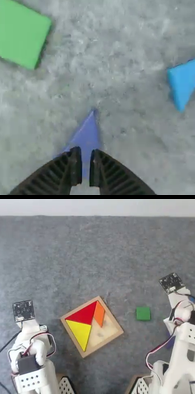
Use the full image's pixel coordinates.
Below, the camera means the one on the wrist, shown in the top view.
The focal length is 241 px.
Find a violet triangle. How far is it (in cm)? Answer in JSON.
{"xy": [88, 132], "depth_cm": 18.5}
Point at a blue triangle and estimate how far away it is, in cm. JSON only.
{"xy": [186, 80], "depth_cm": 18.6}
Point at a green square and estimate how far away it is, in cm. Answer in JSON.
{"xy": [16, 32], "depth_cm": 15.7}
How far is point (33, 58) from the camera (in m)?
0.163
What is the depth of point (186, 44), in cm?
19.0
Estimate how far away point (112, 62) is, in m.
0.182
